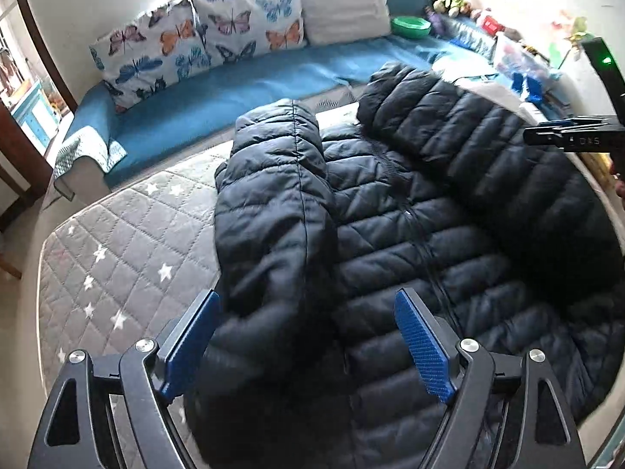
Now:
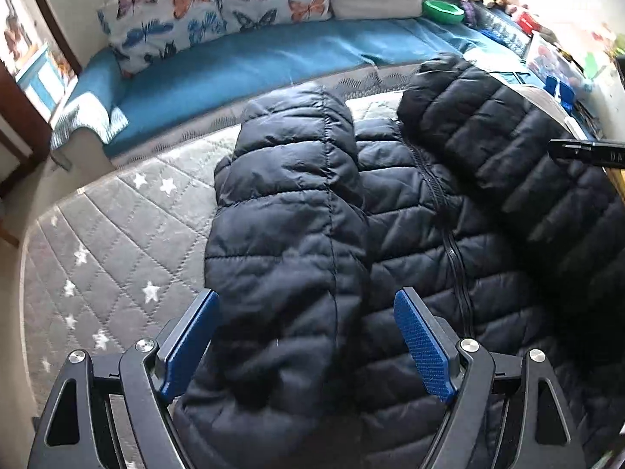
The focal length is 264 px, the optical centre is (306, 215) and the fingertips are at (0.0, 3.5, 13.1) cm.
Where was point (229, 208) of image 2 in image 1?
[230, 185]
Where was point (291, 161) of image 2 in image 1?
[271, 149]
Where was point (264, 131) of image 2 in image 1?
[252, 134]
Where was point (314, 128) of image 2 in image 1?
[287, 128]
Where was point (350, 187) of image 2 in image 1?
[315, 164]
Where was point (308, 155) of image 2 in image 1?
[283, 144]
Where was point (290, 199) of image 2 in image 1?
[272, 170]
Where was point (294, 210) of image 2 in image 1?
[275, 177]
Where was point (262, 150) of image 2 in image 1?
[251, 146]
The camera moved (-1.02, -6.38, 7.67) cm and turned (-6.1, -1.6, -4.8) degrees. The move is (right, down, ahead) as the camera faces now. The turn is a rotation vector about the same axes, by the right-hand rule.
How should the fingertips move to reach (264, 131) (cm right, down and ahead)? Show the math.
Same point in image 1: (252, 134)
Lens distortion: too large to triangulate
Depth by eye: about 21.1 cm
Right of the camera: about -3.5 cm
Down from the camera: about -7.0 cm
Offset = (right, down, depth) - fingertips = (-3.5, -7.0, 21.1) - (0.0, 3.5, 13.1) = (-3.5, -10.5, 8.0) cm
Would closing now pinch that exact spot? no
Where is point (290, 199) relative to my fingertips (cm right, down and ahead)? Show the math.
Same point in image 1: (272, 170)
Lens distortion: small
Corrected for the turn = (272, 170) rotated by (6.1, 1.6, 4.8) degrees = (284, 138)
Shift in y = 138 - 199 = -61 px
Pixels from centre = 138 - 215 = -77 px
Depth = (focal length * move down - pixels from centre * move ahead) / shift = (264 * (-6.38) - (-77) * 7.67) / (-61) = (-1684.32 - (-590.59)) / (-61) = -1093.73 / (-61) = 17.9 cm
Right of the camera = (x - centre x) * depth / focal length = (290 - 306) * 17.9 / 264 = -1.1 cm
Down from the camera = (y - centre y) * depth / focal length = (199 - 215) * 17.9 / 264 = -1.1 cm
Offset = (right, down, depth) - fingertips = (-1.1, -1.1, 17.9) - (0.0, 3.5, 13.1) = (-1.1, -4.6, 4.8) cm
Would closing now pinch that exact spot? no
